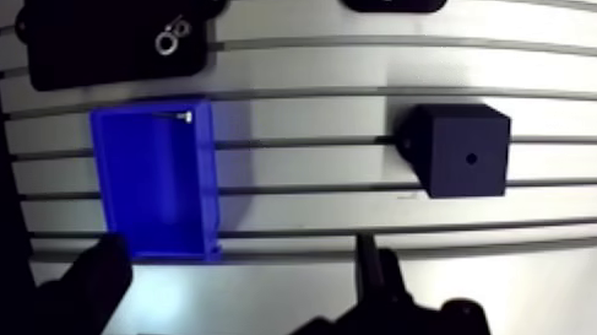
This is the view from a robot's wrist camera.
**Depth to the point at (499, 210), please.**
approximately 48.7cm

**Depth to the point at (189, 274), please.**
approximately 51.1cm

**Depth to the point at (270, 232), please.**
approximately 50.9cm

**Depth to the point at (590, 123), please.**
approximately 45.2cm

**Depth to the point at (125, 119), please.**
approximately 43.8cm

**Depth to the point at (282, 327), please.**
approximately 52.8cm

